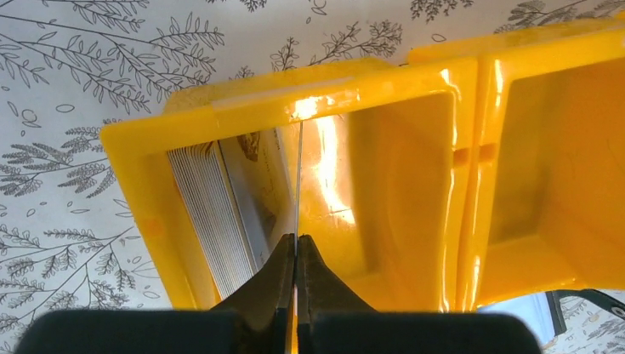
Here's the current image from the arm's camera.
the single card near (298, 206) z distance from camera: 0.212 m
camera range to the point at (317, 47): 0.184 m
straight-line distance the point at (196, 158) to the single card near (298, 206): 0.088 m
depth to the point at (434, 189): 0.148 m
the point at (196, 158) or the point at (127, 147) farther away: the point at (196, 158)
